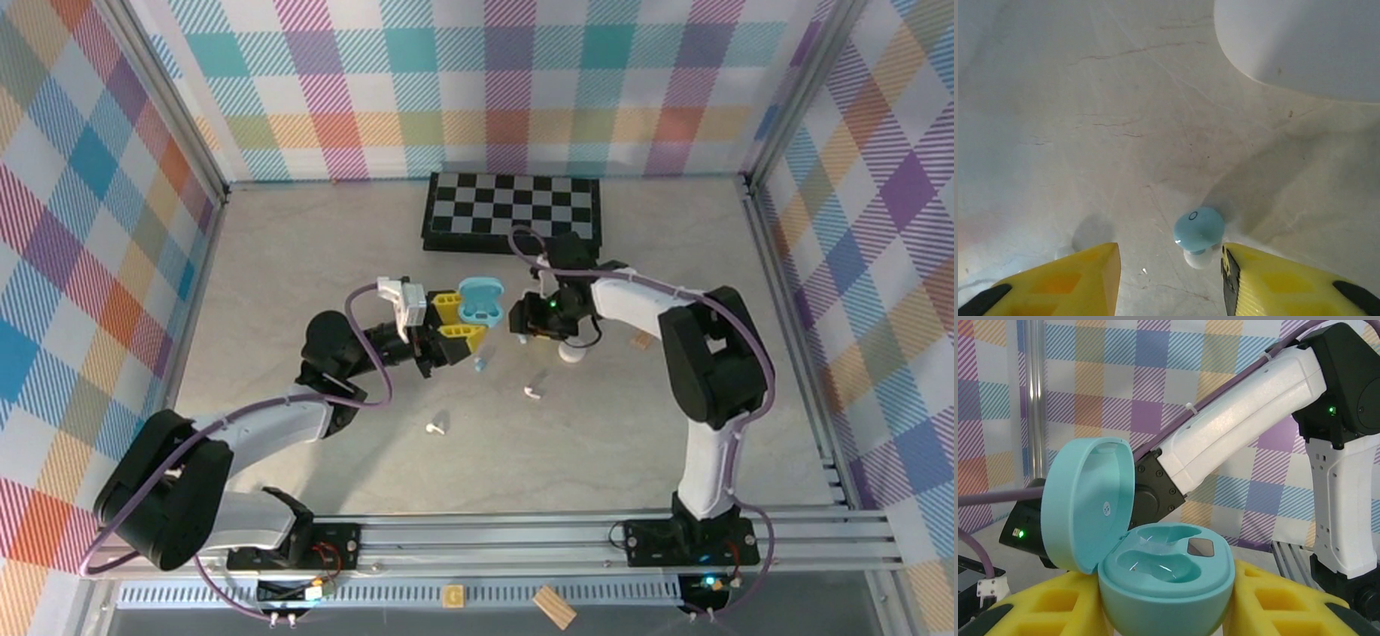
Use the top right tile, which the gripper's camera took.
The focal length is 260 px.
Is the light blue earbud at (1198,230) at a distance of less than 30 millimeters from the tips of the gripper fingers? Yes
